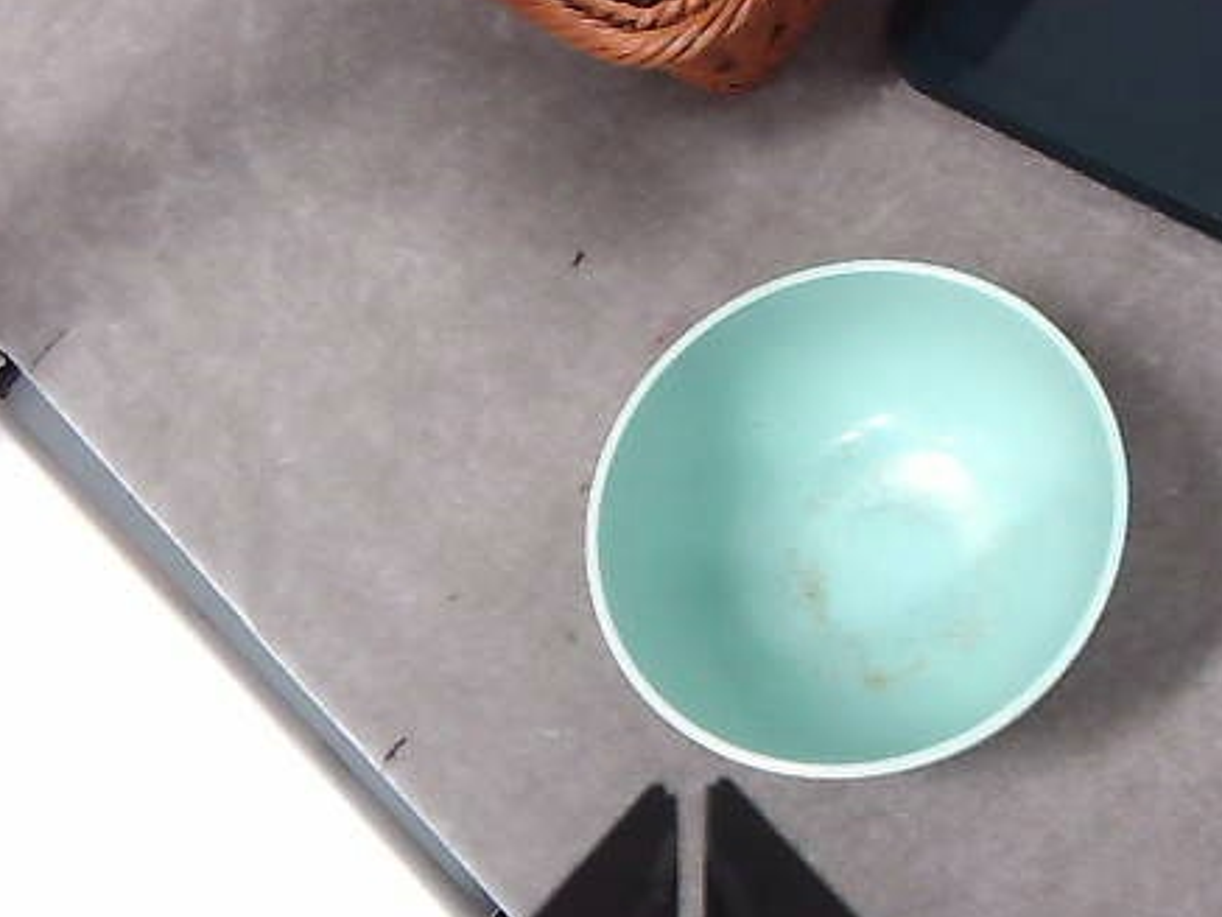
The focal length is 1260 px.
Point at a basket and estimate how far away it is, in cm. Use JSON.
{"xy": [708, 1], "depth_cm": 32.8}
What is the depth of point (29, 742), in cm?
40.5
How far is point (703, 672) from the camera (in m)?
0.306
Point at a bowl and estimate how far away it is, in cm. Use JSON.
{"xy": [859, 499], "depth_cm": 33.5}
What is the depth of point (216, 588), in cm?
40.1
